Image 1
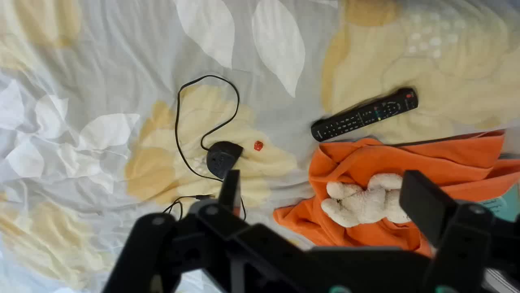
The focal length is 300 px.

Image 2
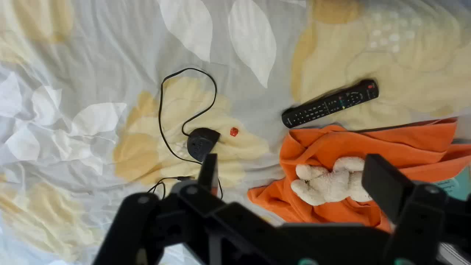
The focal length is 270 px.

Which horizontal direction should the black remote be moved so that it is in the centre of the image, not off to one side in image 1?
left
